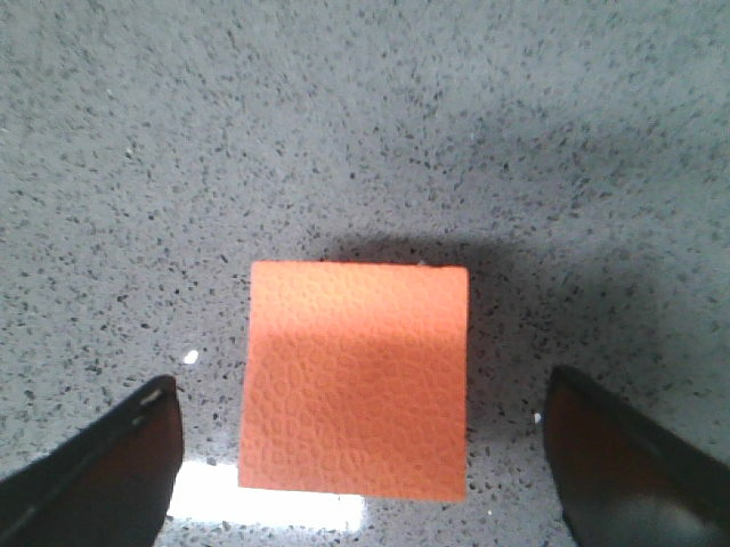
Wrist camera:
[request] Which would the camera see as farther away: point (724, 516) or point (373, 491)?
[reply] point (373, 491)
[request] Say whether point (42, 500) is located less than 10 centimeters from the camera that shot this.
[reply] yes
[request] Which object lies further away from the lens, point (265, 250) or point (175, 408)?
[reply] point (265, 250)
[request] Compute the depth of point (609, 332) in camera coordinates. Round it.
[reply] 21 centimeters
